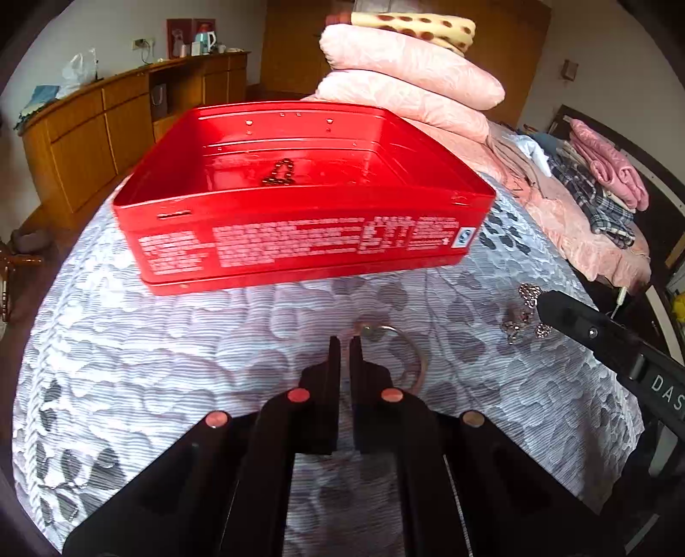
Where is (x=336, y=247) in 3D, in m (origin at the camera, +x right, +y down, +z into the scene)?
(-0.005, -0.020, 0.152)

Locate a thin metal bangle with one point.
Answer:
[411, 351]

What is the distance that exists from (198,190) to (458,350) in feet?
0.875

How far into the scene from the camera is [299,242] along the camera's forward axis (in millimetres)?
141

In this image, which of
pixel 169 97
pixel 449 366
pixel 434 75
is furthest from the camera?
pixel 169 97

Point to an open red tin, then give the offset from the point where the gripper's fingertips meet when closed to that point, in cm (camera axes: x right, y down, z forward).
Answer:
(299, 240), offset (-2.4, -5.7, 1.0)

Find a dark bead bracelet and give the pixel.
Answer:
(280, 173)

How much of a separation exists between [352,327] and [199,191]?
0.660ft

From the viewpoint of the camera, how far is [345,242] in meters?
0.151

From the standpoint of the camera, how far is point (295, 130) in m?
0.288

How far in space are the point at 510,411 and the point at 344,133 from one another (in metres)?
0.347

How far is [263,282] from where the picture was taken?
0.158 metres

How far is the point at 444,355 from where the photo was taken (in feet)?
0.481

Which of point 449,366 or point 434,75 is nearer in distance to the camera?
point 449,366

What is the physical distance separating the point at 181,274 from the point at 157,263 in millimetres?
16

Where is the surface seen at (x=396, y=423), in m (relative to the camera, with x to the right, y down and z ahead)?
(0.015, 0.042, 0.069)

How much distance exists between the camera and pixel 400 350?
145 millimetres

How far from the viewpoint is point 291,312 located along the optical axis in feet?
0.497

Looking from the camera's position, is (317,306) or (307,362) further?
(317,306)

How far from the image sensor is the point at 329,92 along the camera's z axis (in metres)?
0.730

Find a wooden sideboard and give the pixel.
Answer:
(107, 128)
